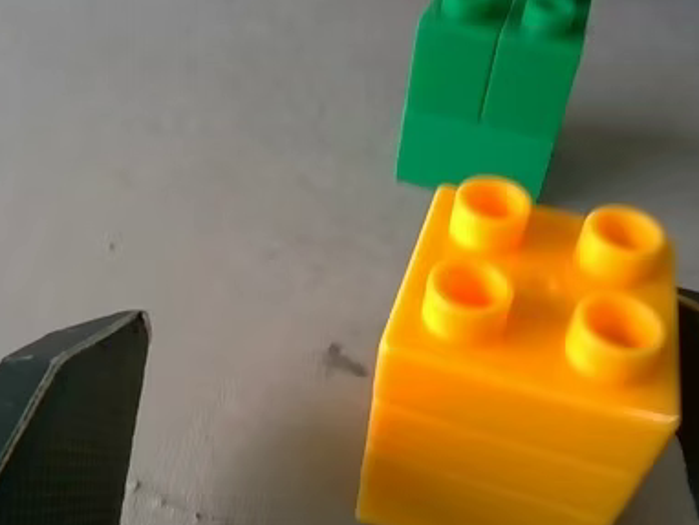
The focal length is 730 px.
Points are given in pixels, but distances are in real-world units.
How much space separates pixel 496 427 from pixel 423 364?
0.01m

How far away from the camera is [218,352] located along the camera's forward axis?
125mm

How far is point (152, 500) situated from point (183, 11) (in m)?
0.16

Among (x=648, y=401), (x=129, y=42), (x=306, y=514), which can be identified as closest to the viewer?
(x=648, y=401)

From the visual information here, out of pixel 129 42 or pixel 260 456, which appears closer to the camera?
pixel 260 456

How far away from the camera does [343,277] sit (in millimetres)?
142

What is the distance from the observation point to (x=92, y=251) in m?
0.14

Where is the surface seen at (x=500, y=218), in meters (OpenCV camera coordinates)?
(0.019, -0.005, 0.092)

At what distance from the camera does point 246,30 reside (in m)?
0.21

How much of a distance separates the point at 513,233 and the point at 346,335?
0.154 ft

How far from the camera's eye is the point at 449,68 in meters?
0.15

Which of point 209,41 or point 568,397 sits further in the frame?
point 209,41

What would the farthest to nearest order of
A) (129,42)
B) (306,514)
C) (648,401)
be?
(129,42)
(306,514)
(648,401)

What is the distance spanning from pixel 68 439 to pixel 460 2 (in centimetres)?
11.1

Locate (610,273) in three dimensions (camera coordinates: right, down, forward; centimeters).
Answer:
(3.2, 0.1, 8.9)

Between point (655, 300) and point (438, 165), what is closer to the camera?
point (655, 300)

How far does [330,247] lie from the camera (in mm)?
148

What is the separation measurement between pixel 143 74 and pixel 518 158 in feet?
0.33

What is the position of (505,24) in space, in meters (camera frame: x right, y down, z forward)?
(0.031, -0.047, 0.144)

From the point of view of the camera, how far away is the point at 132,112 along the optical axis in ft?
0.58

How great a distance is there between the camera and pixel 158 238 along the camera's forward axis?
14.6cm

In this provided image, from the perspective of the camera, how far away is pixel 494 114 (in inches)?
5.85
